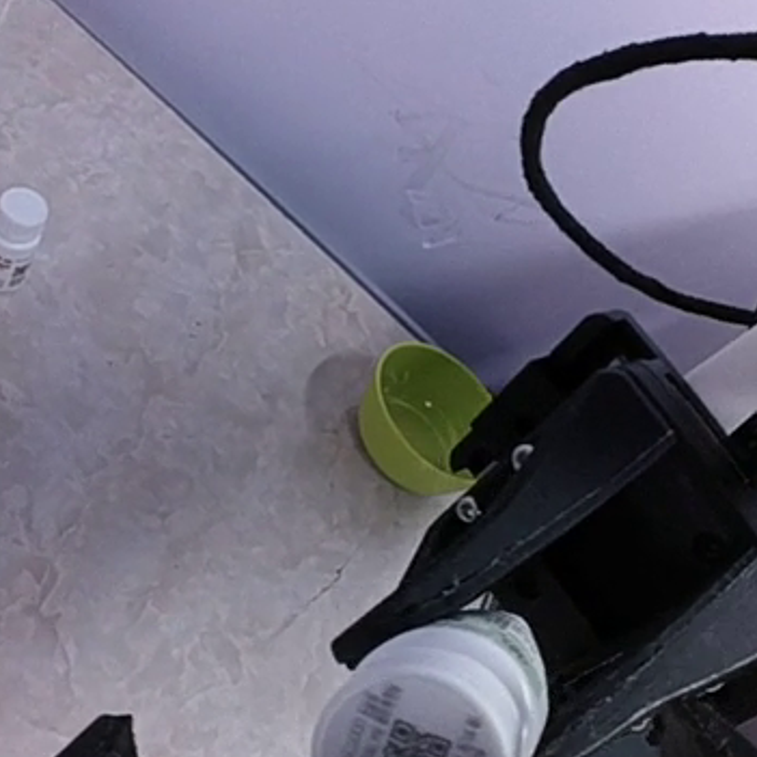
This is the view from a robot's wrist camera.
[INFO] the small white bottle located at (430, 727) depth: 8cm
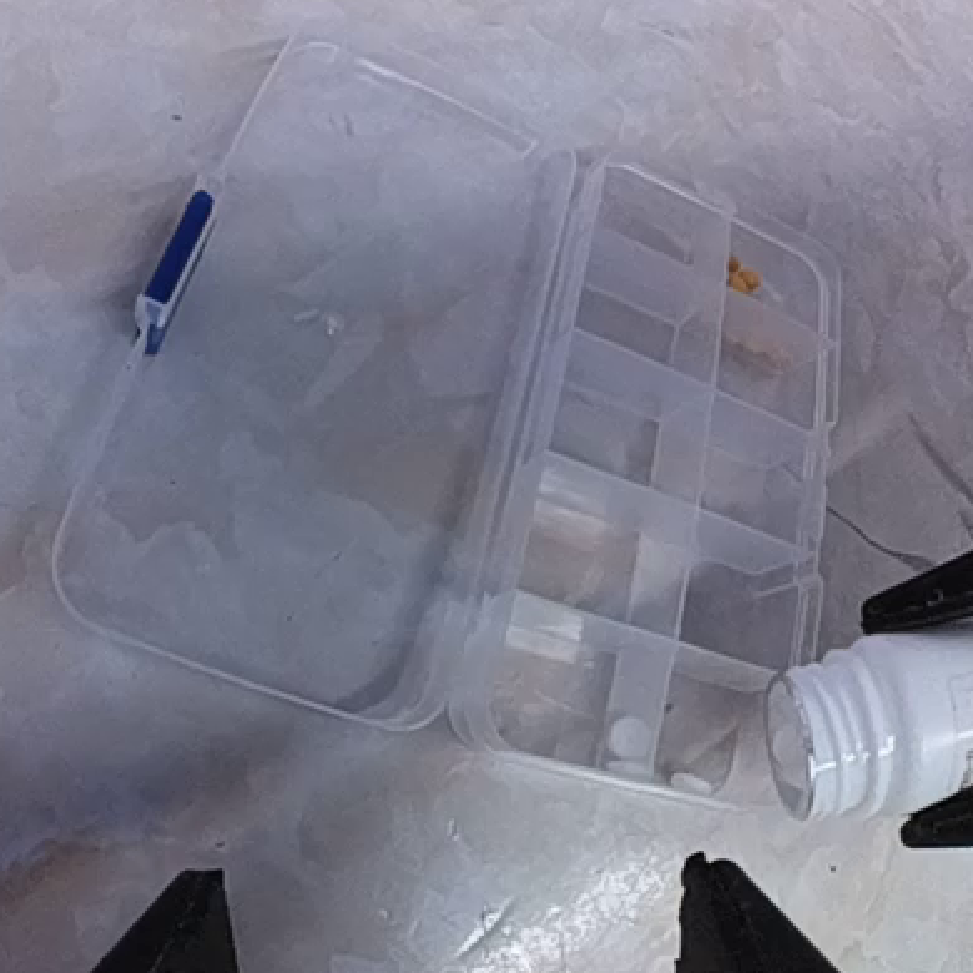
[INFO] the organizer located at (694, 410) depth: 19cm
